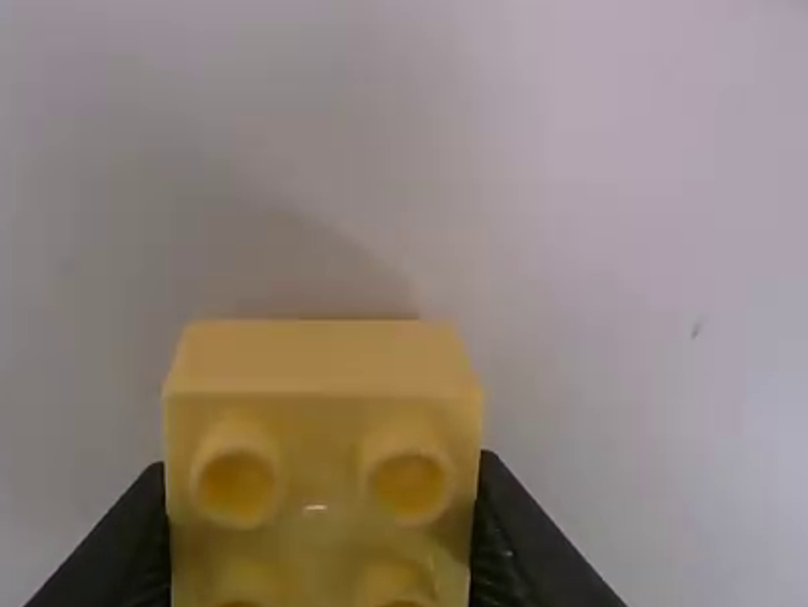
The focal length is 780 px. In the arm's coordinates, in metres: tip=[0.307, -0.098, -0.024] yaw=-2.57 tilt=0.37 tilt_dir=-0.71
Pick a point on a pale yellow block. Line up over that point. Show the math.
Pale yellow block: pixel (320, 402)
Spot straight below the gripper: (320, 502)
Gap right in the image: about 0.002 m
Gap up in the image: about 0.018 m
Image right, in the arm's axes = (cos(yaw), sin(yaw)) = (cos(-2.57), sin(-2.57)) = (-0.841, -0.541)
Image up, in the arm's axes = (-sin(yaw), cos(yaw)) = (0.541, -0.841)
Move = gap right * image right + gap up * image up = 0.002 * (-0.841, -0.541) + 0.018 * (0.541, -0.841) = (0.008, -0.016) m
Target = tip + move = (0.307, -0.098) + (0.008, -0.016) = (0.315, -0.114) m
Distance to move = sqrt(0.008^2 + (-0.016)^2) = 0.018 m
Already lined up (within 0.02 m)? 0.018 < 0.02, so yes
